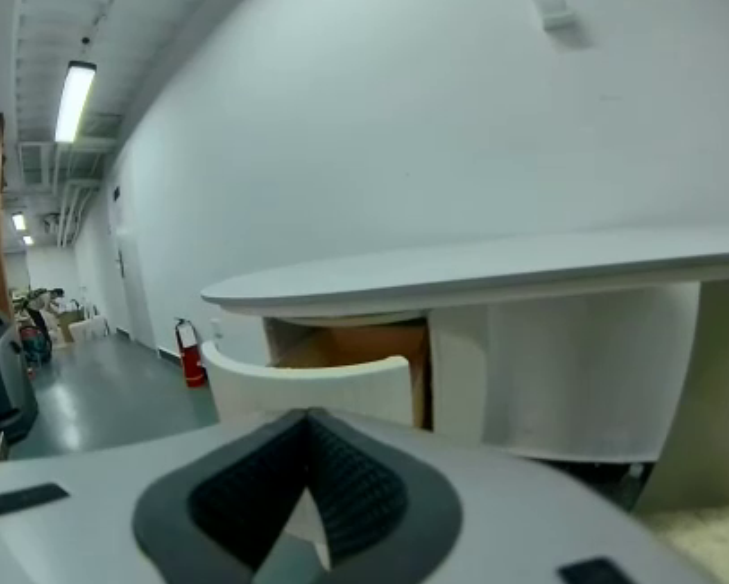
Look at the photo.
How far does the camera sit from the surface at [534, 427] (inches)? It's 28.7 in away.
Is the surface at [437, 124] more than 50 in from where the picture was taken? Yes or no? No.
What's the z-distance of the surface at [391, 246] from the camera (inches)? Depth: 32.7 in.
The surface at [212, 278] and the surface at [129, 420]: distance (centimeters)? Best guess: 106.0 cm.
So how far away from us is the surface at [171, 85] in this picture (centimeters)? Close to 122.8 cm.
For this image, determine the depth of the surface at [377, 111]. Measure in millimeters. The surface at [377, 111] sits about 744 mm away.
